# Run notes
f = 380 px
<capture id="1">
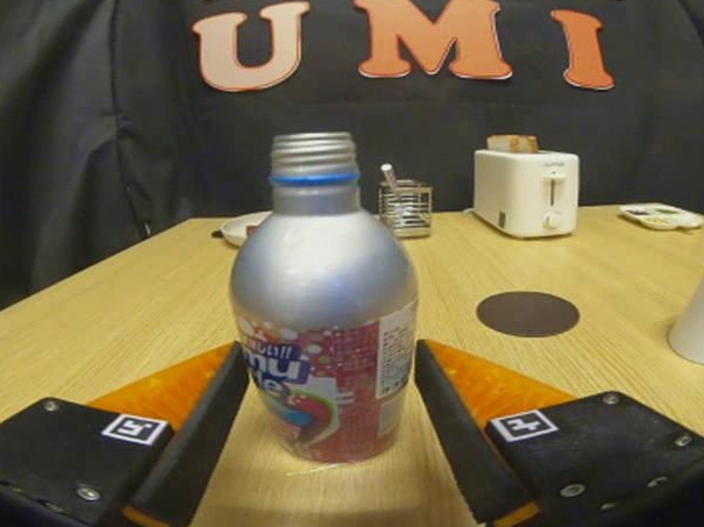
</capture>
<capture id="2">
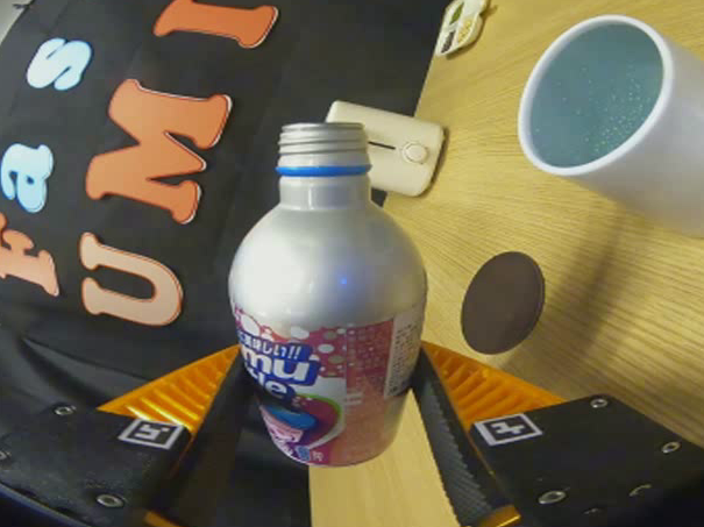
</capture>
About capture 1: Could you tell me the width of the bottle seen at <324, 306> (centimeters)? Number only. 6.7
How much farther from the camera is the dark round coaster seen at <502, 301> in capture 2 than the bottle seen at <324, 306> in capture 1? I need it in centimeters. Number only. 15.8
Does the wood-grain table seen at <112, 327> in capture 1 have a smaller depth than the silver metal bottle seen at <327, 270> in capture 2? no
